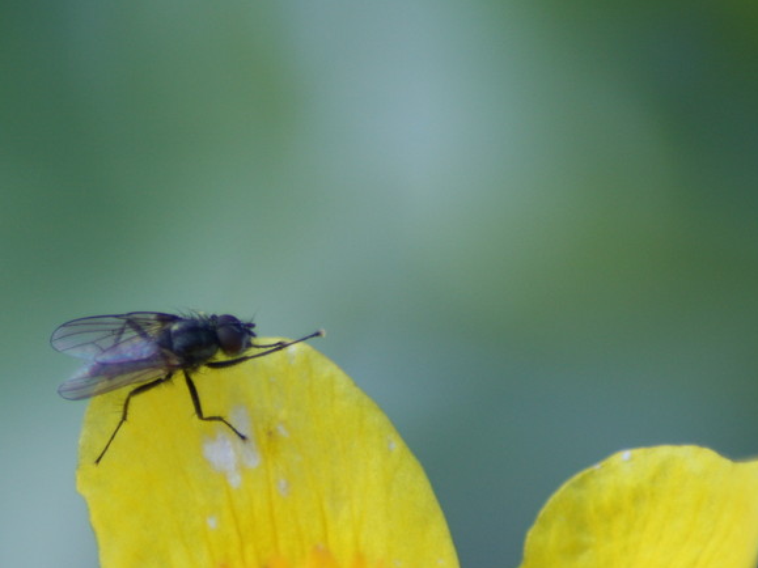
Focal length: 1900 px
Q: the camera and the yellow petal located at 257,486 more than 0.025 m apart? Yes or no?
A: yes
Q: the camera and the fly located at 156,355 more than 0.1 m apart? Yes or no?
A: no
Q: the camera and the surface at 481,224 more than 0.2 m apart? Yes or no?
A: no
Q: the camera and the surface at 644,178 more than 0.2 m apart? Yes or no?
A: no
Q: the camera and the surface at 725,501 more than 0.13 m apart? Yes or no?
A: no
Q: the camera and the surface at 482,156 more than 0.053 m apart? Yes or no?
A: yes
